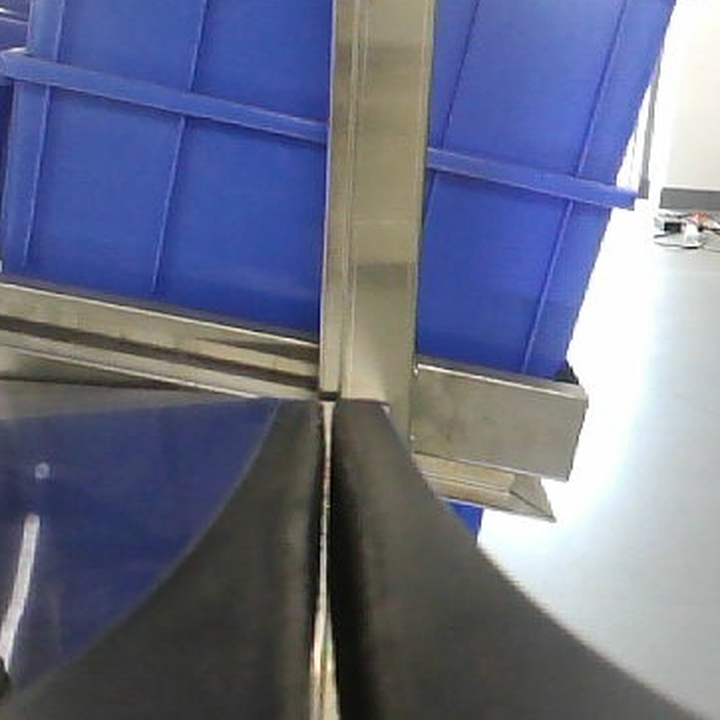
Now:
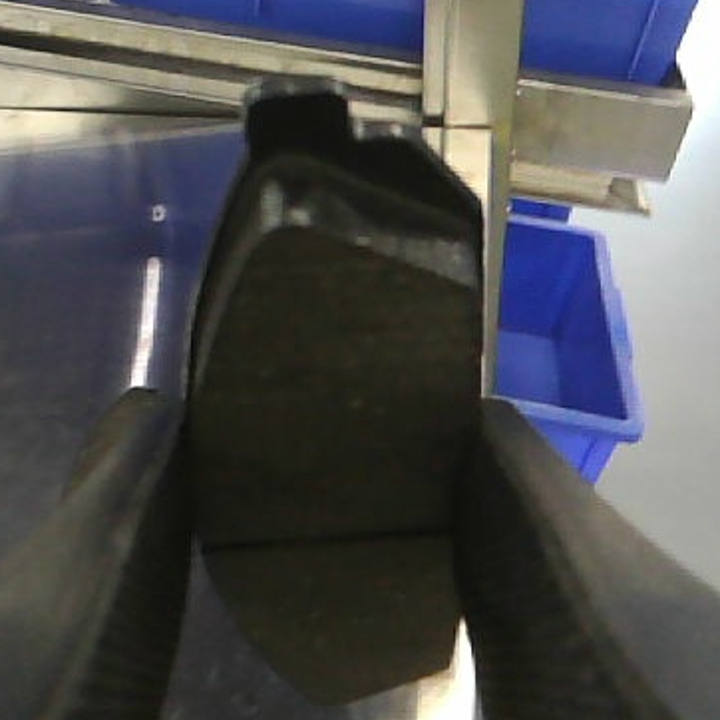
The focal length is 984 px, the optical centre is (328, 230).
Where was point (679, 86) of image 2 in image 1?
[572, 381]
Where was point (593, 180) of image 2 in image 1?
[495, 479]
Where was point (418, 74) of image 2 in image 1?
[314, 353]
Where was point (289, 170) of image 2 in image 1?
moved
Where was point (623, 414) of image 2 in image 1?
out of view
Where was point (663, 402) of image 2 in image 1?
out of view
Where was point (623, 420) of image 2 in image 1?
out of view
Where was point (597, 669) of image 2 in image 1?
on the gripper
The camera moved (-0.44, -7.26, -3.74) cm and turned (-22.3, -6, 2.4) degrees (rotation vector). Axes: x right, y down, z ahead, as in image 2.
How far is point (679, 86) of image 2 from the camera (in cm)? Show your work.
Same point in image 1: (572, 381)
Lens distortion: small
Without the rotation = (572, 381) rotated by (22.3, 6, -2.4) degrees = (690, -23)
Shift in y = -23 − 86 = -109 px
Pixels from centre = -23 − 230 = -253 px
Depth = (focal length × move down − pixels from centre × move ahead) ÷ shift = (984 × (-7.26) − (-253) × (-3.74)) ÷ (-109) = (-7143.84 − 946.22) ÷ (-109) = -8090.06 ÷ (-109) = 74.2 cm
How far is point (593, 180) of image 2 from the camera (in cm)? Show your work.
Same point in image 1: (495, 479)
Lens distortion: small
Without the rotation = (495, 479) rotated by (22.3, 6, -2.4) degrees = (602, 81)
Shift in y = 81 − 180 = -99 px
Pixels from centre = 81 − 230 = -149 px
Depth = (focal length × move down − pixels from centre × move ahead) ÷ shift = (984 × (-7.26) − (-149) × (-3.74)) ÷ (-99) = (-7143.84 − 557.26) ÷ (-99) = -7701.1 ÷ (-99) = 77.8 cm
